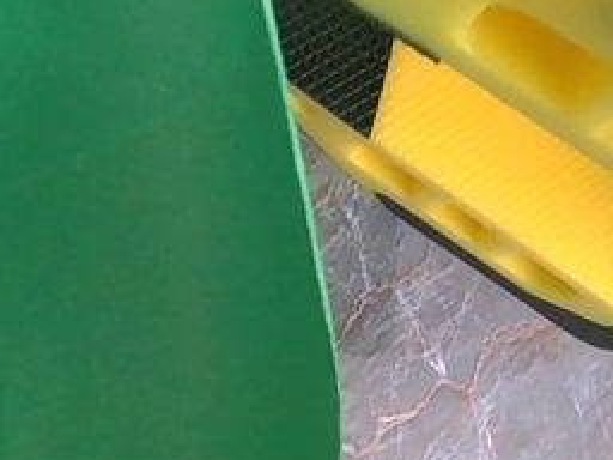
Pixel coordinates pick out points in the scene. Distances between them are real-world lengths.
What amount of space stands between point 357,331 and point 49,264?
0.195 ft

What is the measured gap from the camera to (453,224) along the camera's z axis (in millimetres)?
121

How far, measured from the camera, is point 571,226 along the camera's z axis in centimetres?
11.1

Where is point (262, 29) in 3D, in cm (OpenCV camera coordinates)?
(-0.4, -1.6, 7.5)

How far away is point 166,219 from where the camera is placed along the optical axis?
0.08 meters

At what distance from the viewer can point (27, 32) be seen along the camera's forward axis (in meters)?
0.08

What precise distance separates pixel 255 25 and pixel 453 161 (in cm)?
4.1

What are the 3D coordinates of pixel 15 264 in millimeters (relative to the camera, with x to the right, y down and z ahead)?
(-25, 3, 80)

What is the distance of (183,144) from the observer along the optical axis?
7.8cm

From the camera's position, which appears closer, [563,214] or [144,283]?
[144,283]

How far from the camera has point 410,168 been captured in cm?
10.9

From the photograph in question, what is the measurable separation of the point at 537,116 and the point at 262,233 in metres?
0.02

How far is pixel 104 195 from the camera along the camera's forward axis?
0.08m

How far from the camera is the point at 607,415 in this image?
0.622 ft

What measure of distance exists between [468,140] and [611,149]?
39 millimetres

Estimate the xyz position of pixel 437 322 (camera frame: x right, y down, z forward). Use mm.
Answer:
(20, 14, 145)

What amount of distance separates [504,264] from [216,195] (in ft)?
0.18

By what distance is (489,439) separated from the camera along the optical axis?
0.514ft
